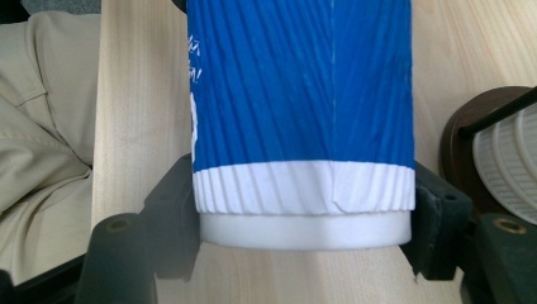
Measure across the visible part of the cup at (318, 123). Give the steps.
Actual size ≈ 5.2 cm
Endpoints: (193, 126), (412, 121)
Apparent size = √((412 − 193)² + (126 − 121)²) = 219 px
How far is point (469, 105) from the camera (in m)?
0.179
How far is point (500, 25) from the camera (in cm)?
21.1
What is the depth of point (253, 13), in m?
0.058
